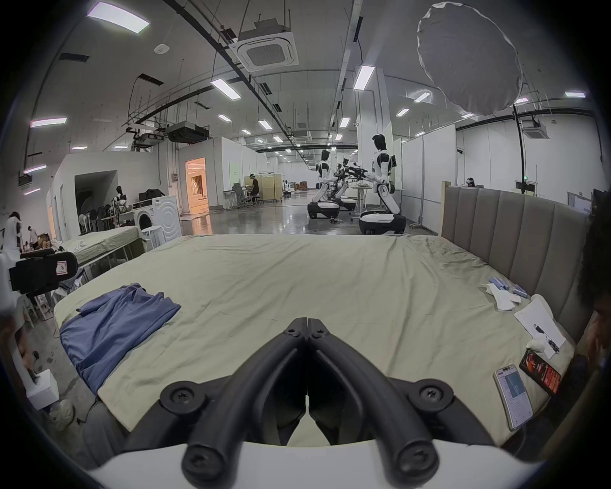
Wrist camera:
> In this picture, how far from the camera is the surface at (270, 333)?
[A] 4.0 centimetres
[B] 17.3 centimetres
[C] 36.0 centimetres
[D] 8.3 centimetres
C
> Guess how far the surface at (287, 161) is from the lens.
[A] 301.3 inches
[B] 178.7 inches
A
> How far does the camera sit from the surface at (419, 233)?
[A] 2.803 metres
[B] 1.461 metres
A
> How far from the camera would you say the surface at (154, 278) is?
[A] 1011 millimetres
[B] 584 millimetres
B
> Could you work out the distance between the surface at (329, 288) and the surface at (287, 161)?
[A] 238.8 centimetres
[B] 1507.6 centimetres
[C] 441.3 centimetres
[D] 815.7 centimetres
D
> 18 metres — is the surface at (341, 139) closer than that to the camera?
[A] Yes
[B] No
A
